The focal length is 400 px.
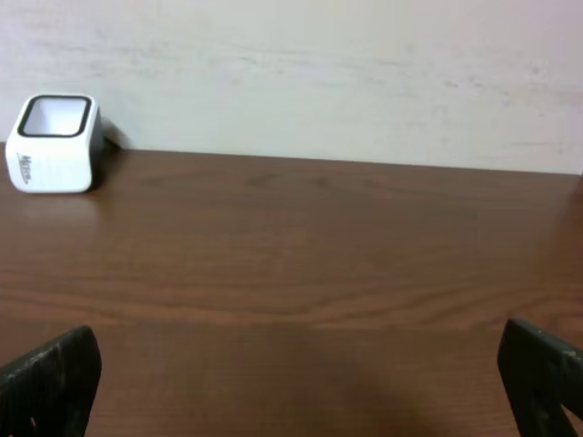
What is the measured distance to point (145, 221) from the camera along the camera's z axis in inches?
17.11

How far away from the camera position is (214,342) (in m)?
0.30

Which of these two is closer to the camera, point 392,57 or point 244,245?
point 244,245

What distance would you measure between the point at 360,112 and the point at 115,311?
17.09 inches

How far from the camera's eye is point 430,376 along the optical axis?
0.944 ft

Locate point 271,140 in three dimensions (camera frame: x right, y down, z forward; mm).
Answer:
(-31, -120, 604)

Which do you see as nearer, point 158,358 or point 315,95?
point 158,358

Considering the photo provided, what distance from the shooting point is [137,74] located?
1.788 feet

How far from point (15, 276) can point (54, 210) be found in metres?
0.11

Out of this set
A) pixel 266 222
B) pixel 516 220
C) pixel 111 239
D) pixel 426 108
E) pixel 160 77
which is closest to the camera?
pixel 111 239

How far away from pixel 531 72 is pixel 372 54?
242 millimetres

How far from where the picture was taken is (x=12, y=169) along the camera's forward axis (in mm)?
444

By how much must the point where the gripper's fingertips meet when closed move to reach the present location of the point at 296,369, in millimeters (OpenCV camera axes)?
(4, 75, 190)

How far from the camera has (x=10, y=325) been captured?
0.976 ft

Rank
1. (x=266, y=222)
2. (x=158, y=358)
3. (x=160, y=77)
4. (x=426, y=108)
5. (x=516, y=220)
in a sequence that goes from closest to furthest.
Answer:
(x=158, y=358) → (x=266, y=222) → (x=516, y=220) → (x=160, y=77) → (x=426, y=108)

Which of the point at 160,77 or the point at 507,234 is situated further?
the point at 160,77

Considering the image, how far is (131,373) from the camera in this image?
0.892ft

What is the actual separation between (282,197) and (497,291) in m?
0.27

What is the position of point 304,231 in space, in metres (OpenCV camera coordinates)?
(0.014, 0.014, 0.443)

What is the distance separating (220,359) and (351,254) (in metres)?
0.18

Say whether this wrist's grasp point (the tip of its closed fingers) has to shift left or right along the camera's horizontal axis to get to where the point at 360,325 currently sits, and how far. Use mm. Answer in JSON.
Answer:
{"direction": "right", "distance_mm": 57}

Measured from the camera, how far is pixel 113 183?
50.3 centimetres

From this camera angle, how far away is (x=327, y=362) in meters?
0.29

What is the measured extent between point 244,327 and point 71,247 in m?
0.20

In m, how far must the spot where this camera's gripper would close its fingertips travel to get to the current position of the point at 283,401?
0.19

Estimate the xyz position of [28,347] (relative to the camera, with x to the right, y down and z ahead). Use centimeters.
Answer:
(-19.0, 9.4, 28.3)

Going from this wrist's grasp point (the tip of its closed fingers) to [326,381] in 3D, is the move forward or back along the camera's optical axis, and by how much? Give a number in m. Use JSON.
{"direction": "forward", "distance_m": 0.183}
